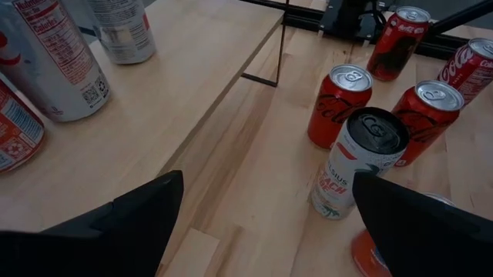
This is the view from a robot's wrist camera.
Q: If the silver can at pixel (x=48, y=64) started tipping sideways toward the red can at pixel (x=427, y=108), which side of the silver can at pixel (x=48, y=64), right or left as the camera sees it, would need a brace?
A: right
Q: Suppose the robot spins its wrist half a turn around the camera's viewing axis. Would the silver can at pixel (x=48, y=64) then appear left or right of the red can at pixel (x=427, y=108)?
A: right
